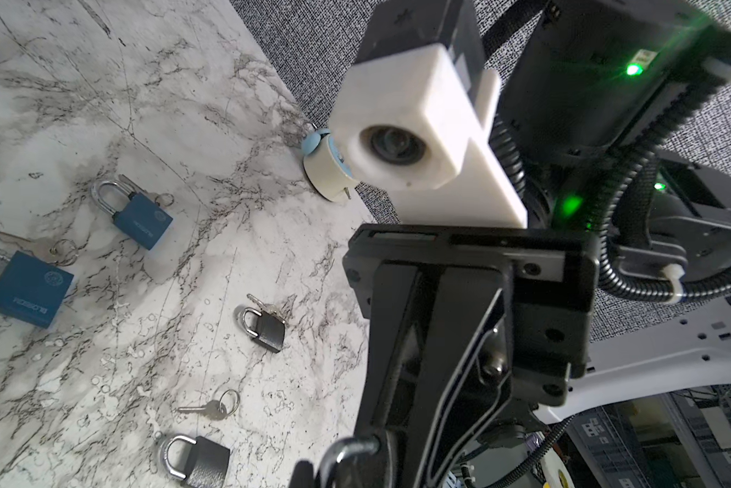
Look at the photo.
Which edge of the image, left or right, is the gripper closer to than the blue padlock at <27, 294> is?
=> Right
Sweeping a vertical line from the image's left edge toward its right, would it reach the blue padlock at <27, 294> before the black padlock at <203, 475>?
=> Yes
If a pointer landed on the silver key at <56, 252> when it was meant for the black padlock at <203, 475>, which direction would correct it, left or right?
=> Right
